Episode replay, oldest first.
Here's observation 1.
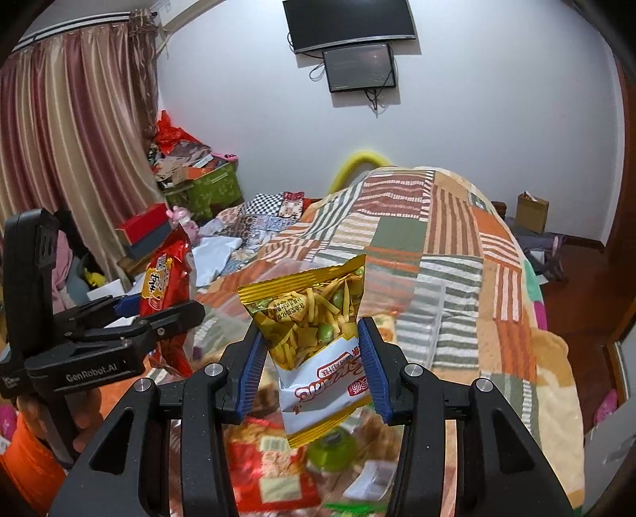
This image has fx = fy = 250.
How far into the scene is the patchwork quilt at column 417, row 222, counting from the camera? 50.1 cm.
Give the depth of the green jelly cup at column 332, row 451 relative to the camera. 16.8 cm.
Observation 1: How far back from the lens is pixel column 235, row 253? 91.8 cm.
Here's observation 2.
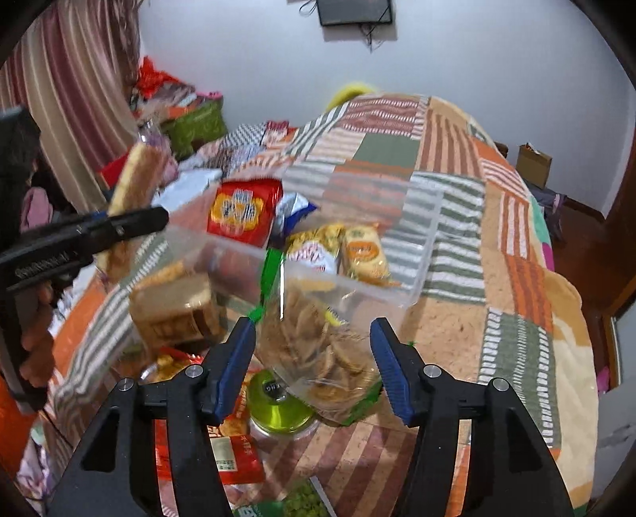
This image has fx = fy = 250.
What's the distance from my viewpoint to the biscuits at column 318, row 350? 11.8 cm.
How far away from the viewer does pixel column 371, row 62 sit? 101.2 cm.
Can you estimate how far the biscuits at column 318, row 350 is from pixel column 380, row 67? 151.1 cm.
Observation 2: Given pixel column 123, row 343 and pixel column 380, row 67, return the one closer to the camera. Pixel column 123, row 343.
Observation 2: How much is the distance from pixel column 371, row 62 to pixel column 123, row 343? 156.6 cm.
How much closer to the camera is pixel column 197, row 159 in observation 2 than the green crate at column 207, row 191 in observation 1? 51.5 cm.
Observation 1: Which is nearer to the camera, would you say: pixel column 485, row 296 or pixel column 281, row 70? Pixel column 485, row 296.
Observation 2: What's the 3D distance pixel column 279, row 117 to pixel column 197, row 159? 76.6 cm.
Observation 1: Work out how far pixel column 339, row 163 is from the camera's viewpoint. 152.6 cm.
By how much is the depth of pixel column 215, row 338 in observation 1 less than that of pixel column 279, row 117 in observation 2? 111.3 cm.
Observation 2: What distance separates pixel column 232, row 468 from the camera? 10.8 cm.
